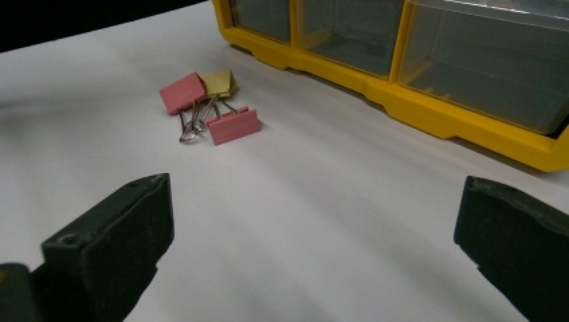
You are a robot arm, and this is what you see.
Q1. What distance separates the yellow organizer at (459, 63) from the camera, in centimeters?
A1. Approximately 20.7 cm

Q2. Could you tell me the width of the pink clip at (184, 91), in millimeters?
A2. Approximately 29 mm

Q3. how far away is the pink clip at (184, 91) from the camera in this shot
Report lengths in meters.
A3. Approximately 0.278 m

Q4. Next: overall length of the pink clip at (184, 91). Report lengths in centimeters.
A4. Approximately 4.3 cm

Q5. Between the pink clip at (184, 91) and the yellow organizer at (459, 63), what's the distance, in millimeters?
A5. Approximately 232 mm

